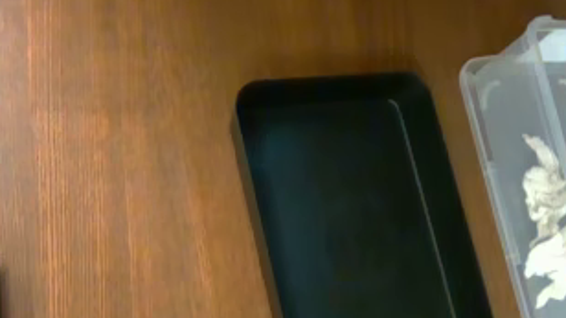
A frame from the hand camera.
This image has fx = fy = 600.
### Say the depth of the spot at (500, 105).
A) 59.9 centimeters
B) 143.2 centimeters
C) 92.7 centimeters
A

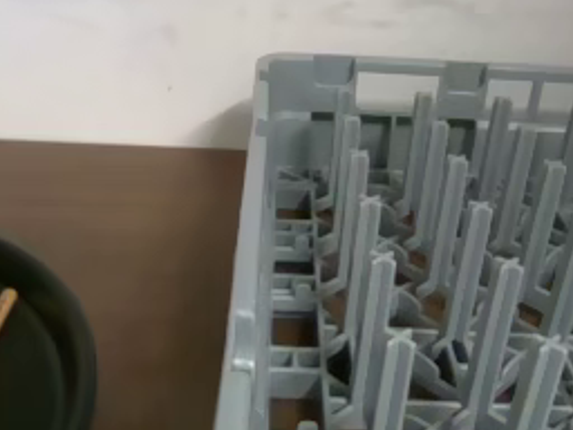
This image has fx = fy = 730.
### Say the depth of the spot at (106, 97).
A) 32.8 centimeters
B) 61.7 centimeters
B

